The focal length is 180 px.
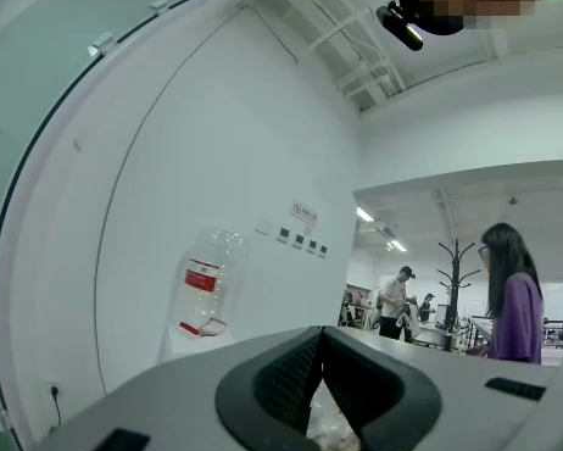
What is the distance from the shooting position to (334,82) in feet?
5.63

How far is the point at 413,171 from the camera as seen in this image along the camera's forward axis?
120.9 centimetres

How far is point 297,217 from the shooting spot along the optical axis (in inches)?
48.89

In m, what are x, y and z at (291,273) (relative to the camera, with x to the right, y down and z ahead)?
(0.062, 0.313, 1.167)

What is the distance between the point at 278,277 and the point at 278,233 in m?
0.27

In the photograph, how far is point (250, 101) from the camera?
3.585 feet

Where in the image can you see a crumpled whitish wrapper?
(335,447)

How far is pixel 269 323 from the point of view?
1029mm

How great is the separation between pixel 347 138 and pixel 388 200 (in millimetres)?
2585

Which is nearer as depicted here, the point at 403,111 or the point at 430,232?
the point at 403,111

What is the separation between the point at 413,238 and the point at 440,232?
795 mm

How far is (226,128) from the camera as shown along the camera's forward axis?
0.99 meters

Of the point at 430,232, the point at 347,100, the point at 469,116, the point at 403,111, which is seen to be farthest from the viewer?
the point at 430,232

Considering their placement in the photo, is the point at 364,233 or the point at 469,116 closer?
the point at 469,116

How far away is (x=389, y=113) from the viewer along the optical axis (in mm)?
1643

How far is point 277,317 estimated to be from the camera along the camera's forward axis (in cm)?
106.4

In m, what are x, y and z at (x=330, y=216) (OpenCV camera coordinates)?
(0.396, -0.078, 1.445)

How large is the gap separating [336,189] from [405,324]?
2.13 metres
